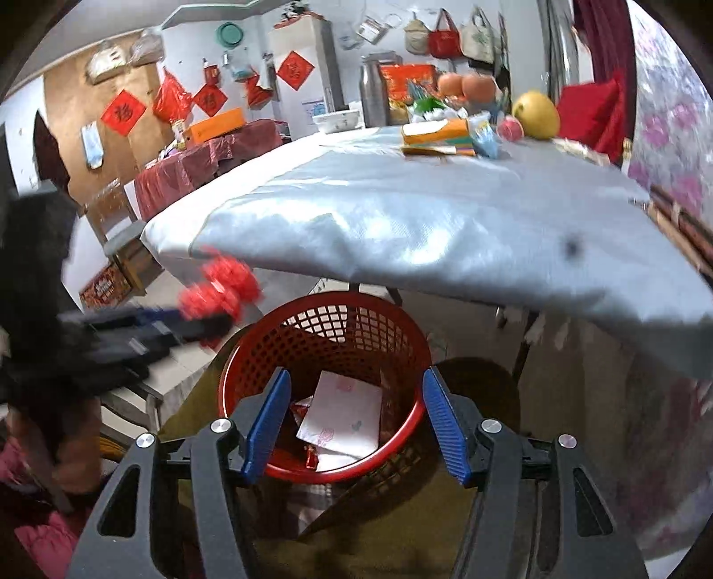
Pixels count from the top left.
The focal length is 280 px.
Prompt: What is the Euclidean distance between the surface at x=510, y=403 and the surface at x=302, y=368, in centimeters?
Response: 25.7 centimeters.

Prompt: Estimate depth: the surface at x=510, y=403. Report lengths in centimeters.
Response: 23.5 centimeters.

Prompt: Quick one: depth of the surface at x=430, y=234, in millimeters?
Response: 170 millimeters.

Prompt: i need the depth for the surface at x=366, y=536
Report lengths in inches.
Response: 6.3 inches.

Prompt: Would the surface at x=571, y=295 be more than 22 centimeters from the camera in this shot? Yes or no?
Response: No.

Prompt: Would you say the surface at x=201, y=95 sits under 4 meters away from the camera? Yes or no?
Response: Yes.

